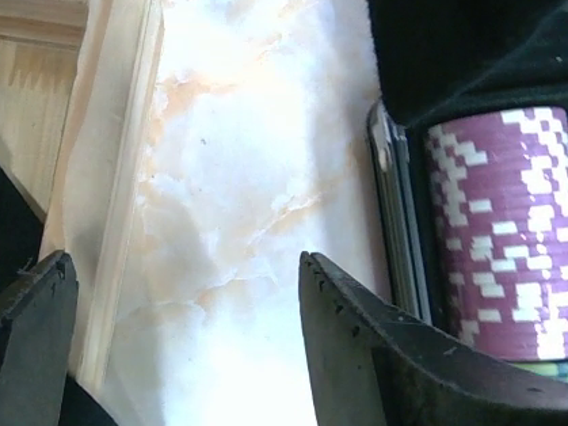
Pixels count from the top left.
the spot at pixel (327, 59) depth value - 21.2cm.
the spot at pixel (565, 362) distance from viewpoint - 18.0cm.
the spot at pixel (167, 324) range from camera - 19.9cm.
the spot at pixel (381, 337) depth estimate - 9.5cm.
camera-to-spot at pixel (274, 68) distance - 20.9cm.
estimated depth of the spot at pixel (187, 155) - 20.3cm.
